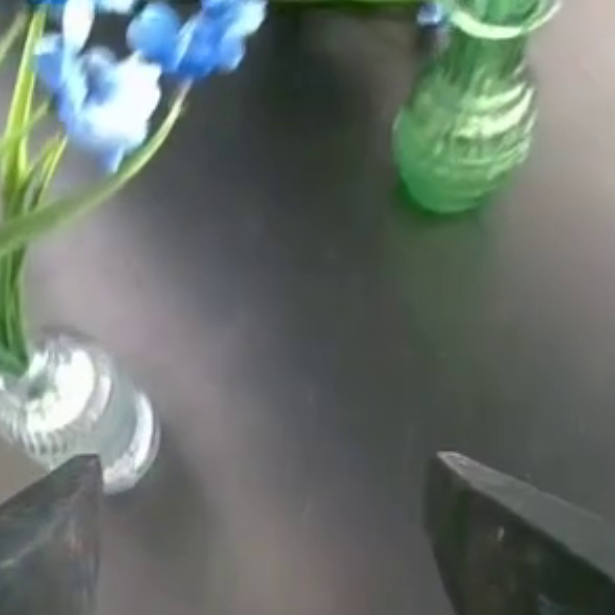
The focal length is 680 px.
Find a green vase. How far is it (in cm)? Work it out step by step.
Location: (469, 110)
Edges: (414, 85), (536, 108)
Size in pixels = √((536 - 414)² + (108 - 85)²) = 124 px
Real size ≈ 6.2 cm
Distance = focal length × real size / size in pixels = 680 × 6.2 / 124 = 34.0 cm
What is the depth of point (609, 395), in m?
0.36
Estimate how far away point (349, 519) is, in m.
0.36
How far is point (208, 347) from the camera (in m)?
0.41
